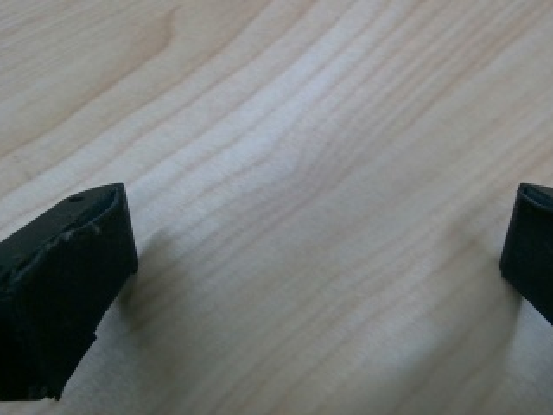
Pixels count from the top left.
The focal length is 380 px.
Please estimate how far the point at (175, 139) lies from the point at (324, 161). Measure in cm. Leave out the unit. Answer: 4.3
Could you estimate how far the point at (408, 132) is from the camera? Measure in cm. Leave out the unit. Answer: 10.8
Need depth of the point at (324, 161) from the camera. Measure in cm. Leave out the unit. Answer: 10.5
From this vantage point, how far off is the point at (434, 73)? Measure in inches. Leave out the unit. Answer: 4.6
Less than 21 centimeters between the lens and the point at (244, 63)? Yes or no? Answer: Yes.
